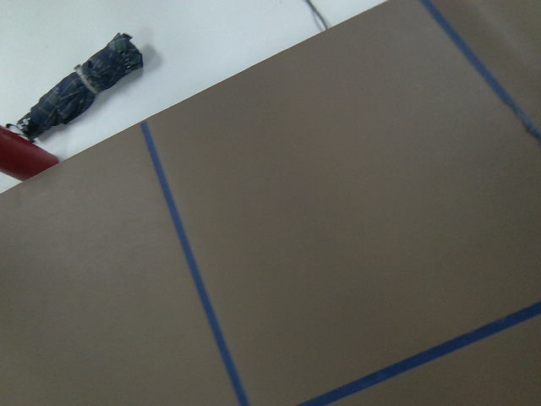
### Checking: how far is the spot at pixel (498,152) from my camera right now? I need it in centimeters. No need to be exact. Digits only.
42

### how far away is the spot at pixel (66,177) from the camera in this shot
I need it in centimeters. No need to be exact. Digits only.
53

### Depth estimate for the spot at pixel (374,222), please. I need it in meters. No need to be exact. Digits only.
0.42

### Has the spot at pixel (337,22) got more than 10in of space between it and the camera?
yep

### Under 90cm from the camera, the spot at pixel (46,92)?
yep

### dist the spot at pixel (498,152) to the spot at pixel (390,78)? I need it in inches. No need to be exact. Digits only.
6

